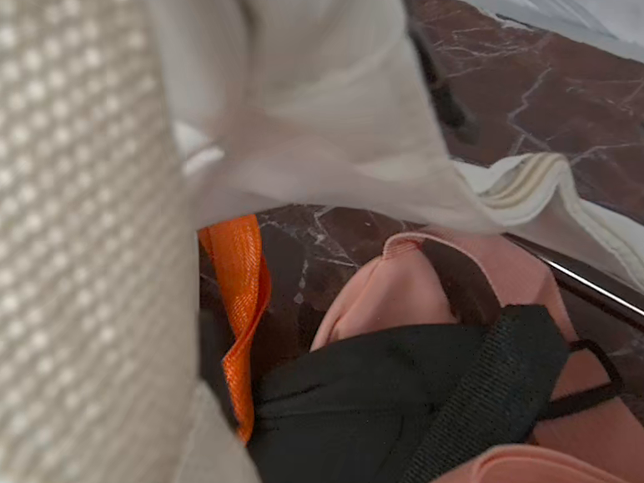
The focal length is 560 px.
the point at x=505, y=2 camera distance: 0.46 m
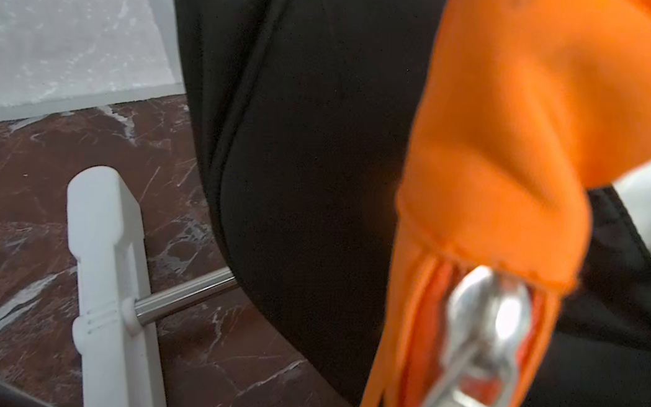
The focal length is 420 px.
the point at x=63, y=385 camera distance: 0.32 m
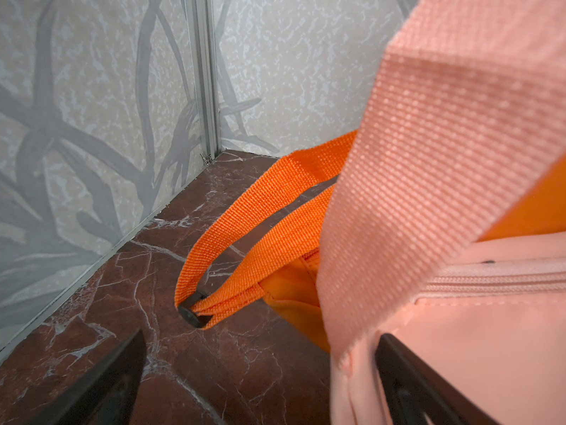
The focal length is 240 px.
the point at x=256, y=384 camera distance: 0.17 m
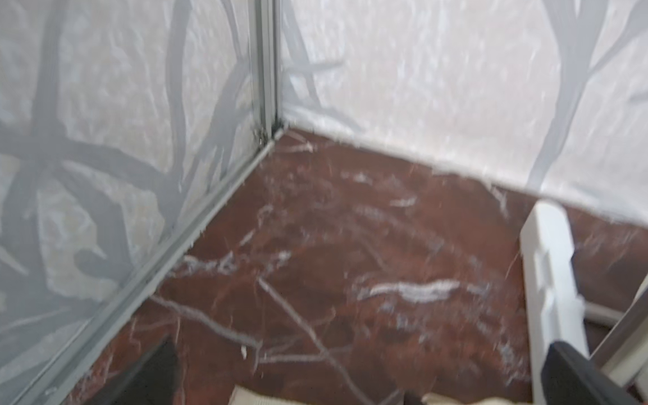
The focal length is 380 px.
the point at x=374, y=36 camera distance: 0.45 m
